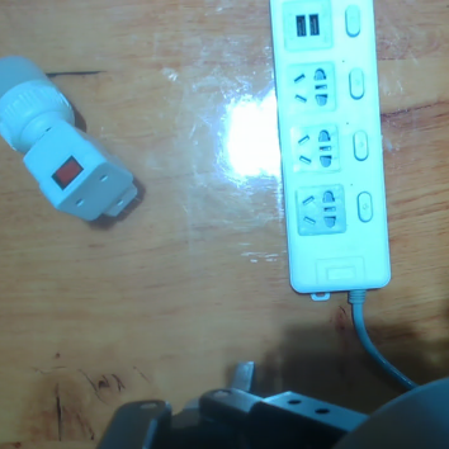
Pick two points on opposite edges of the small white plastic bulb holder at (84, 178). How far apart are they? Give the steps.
True span: about 4.0 cm
Edge pixels: (25, 163), (74, 121)
Span in the image = sqrt((74 - 25)^2 + (163 - 121)^2) = 65 px
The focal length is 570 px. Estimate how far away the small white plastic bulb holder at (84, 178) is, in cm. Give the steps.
Distance from the camera = focal length * true span / span in the image = 570 * 4.0 / 65 = 35.1 cm
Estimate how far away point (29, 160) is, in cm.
36.0
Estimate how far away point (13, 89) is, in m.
0.37
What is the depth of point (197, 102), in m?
0.42
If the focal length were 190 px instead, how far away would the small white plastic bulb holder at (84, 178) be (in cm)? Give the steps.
Distance from the camera = focal length * true span / span in the image = 190 * 4.0 / 65 = 11.7 cm
